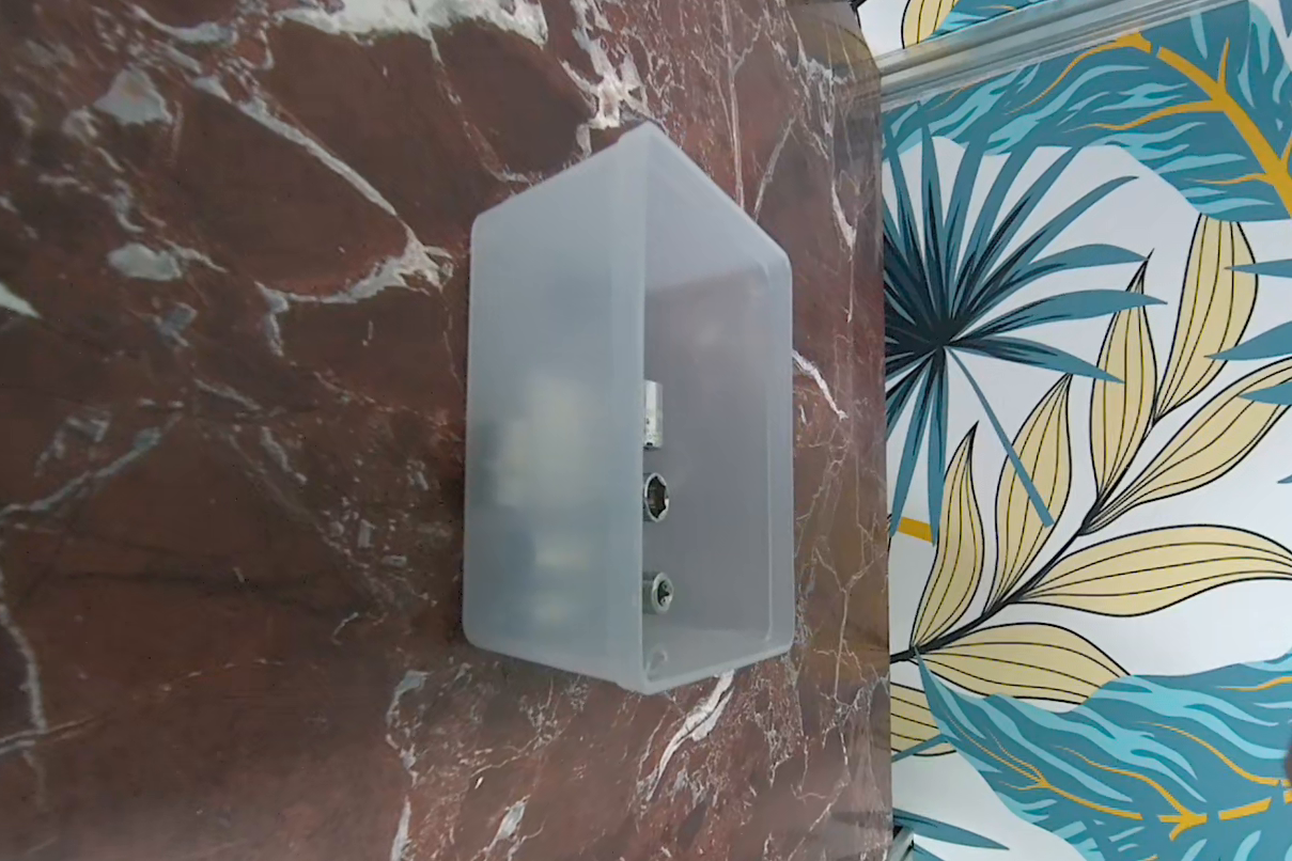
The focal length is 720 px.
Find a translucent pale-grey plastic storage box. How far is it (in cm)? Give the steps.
Position in the image: (628, 285)
Opposite edges: (628, 132), (628, 687)
Apparent span = 687 - 132 = 555 px
True span ~ 13.8 cm
Depth = focal length * true span / apparent span = 720 * 13.8 / 555 = 17.9 cm
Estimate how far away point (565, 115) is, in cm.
27.8
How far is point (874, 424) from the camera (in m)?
0.661
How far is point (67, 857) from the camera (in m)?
0.137
